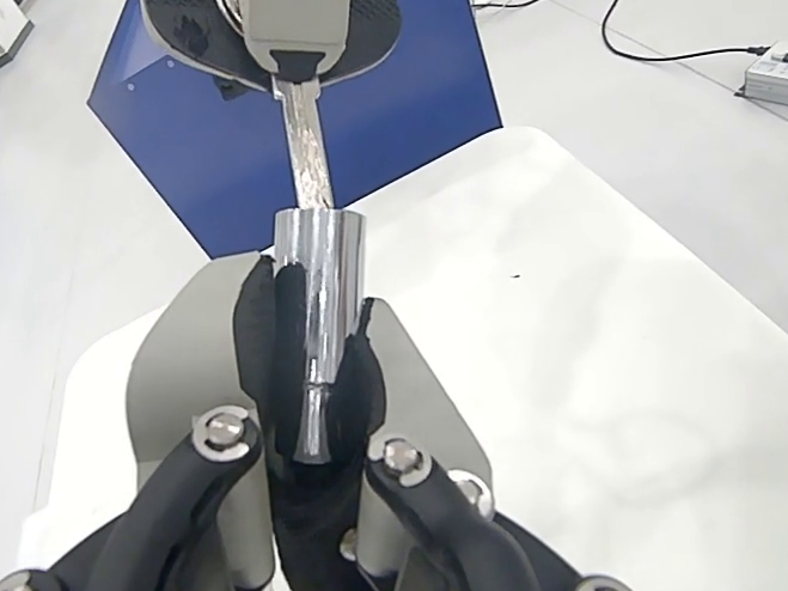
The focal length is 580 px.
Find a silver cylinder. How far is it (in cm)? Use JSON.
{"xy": [325, 242], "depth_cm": 11.9}
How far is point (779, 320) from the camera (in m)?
0.95
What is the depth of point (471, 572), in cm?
7.3
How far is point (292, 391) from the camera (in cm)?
11.3
